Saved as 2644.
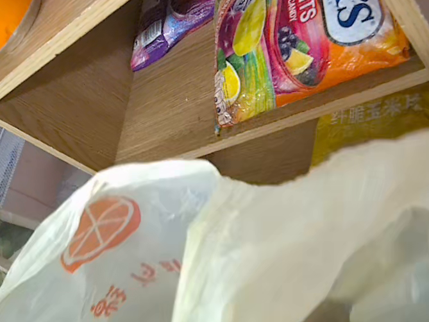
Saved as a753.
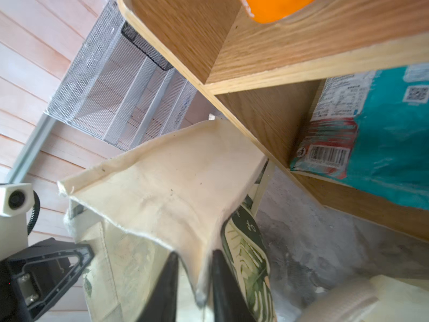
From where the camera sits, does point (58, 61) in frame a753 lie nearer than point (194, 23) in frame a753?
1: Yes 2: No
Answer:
2
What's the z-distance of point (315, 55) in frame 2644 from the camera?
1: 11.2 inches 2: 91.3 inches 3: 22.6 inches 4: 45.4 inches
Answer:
1
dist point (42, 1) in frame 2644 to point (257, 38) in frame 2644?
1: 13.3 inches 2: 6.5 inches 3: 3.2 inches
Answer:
2
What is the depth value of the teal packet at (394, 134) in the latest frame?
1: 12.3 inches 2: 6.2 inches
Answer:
2
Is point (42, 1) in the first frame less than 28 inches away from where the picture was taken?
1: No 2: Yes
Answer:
2
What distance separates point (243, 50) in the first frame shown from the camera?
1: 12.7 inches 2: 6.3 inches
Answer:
1
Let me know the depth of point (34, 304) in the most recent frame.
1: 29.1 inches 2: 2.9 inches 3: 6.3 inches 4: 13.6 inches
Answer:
3
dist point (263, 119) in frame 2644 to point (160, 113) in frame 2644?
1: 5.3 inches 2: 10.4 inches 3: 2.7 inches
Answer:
1
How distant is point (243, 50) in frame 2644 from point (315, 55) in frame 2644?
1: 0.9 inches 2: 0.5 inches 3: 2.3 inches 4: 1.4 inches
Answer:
3
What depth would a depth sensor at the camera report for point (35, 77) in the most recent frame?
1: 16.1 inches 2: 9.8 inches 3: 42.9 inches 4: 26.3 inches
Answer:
1
